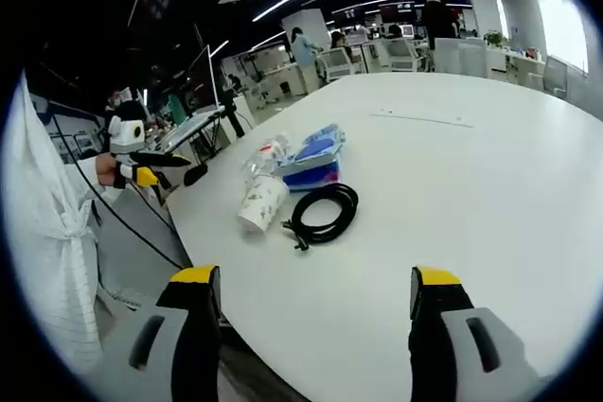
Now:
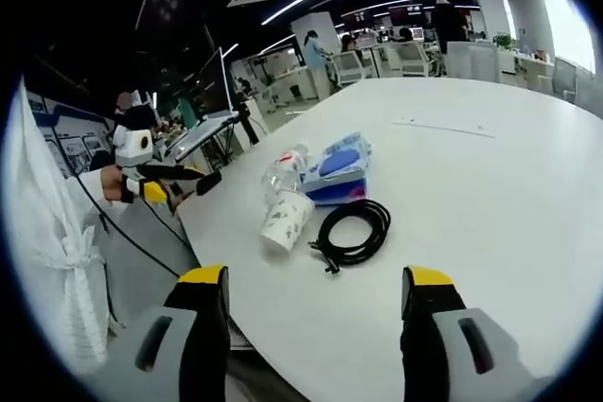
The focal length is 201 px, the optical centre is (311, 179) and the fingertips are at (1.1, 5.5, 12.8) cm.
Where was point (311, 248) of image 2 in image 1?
[284, 227]
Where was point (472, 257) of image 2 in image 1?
[443, 239]
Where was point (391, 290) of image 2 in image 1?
[358, 268]
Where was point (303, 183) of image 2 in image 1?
[278, 168]
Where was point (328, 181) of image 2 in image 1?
[300, 165]
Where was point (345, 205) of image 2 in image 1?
[318, 189]
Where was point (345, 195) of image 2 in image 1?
[319, 180]
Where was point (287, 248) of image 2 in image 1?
[261, 228]
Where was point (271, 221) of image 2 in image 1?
[247, 203]
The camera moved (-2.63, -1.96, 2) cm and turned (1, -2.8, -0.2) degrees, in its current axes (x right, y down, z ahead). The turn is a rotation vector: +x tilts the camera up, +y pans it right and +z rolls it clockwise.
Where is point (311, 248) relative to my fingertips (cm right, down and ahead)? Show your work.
Match in image 1: (284, 227)
Lens distortion: small
Corrected for the turn = (284, 227) rotated by (-1, 2.8, 0.2) degrees = (294, 230)
Shift in y = 230 − 248 = -18 px
Pixels from centre = 230 − 179 = 51 px
Depth = (focal length × move down − pixels from centre × move ahead) / shift = (201 × (-1.96) − 51 × 2) / (-18) = (-393.96 − 102) / (-18) = -495.96 / (-18) = 27.6 cm
Right of the camera ≈ 0.0 cm
Down from the camera ≈ 9.9 cm
Offset = (right, down, depth) − fingertips = (0.0, 9.9, 27.6) − (1.1, 5.5, 12.8) = (-1.1, 4.4, 14.8) cm
Between the fingers? no
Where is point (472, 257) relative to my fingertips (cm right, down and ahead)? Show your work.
Match in image 1: (443, 239)
Lens distortion: too large to triangulate
Depth ≈ 17.2 cm
Right of the camera ≈ 19.8 cm
Down from the camera ≈ 9.6 cm
Offset = (right, down, depth) − fingertips = (19.8, 9.6, 17.2) − (1.1, 5.5, 12.8) = (18.7, 4.1, 4.4) cm
Between the fingers? no
